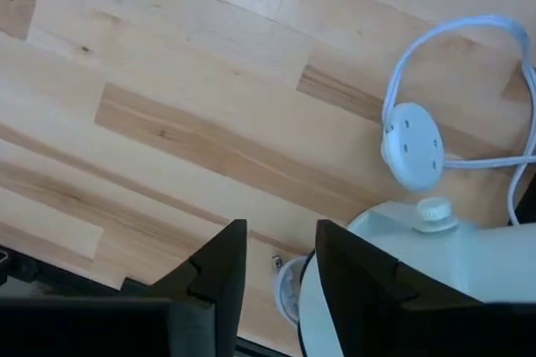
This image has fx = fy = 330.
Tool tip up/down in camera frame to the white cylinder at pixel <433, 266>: down
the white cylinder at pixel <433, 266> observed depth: 6 in
